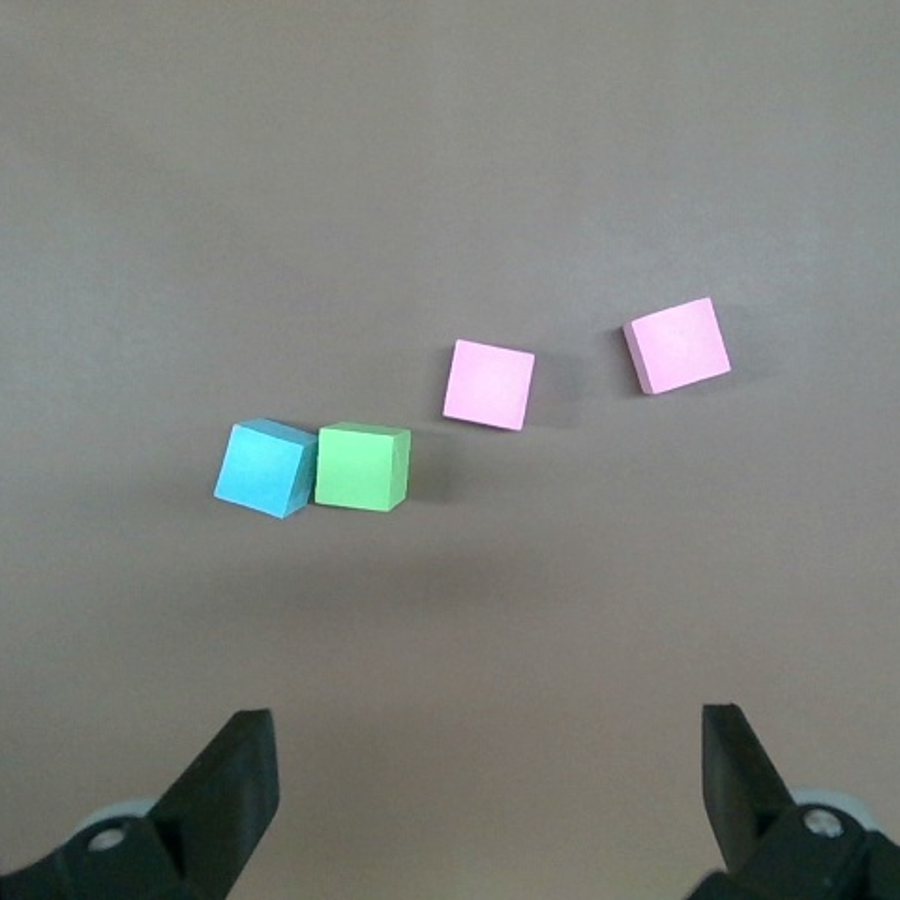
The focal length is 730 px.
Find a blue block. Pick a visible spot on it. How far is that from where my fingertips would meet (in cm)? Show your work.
Where the fingertips would meet: pixel (490, 717), depth ≈ 16.4 cm
Blue block: pixel (269, 467), depth ≈ 56.7 cm
Ahead = object depth - fingertip depth = 56.7 - 16.4 = 40.3 cm
Right of the fingertips ≈ -20.0 cm
Down from the fingertips ≈ -4.8 cm
Straight-line distance = sqrt(ahead^2 + right^2 + down^2) = sqrt(40.3^2 + (-20.0)^2 + (-4.8)^2) = 45.2 cm
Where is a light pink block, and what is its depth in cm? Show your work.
Location: (677, 347)
Opposite edges: (634, 359), (720, 333)
Apparent size = sqrt((720 - 634)^2 + (359 - 333)^2) = 90 px
Actual size ≈ 6.8 cm
Depth = focal length * actual size / apparent size = 730 * 6.8 / 90 = 55.2 cm
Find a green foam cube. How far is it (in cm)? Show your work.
Location: (360, 458)
Opposite edges: (318, 462), (408, 471)
Apparent size = sqrt((408 - 318)^2 + (471 - 462)^2) = 90 px
Actual size ≈ 7.1 cm
Depth = focal length * actual size / apparent size = 730 * 7.1 / 90 = 57.6 cm
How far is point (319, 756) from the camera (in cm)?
65.7
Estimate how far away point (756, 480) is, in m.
0.62
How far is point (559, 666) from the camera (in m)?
0.64
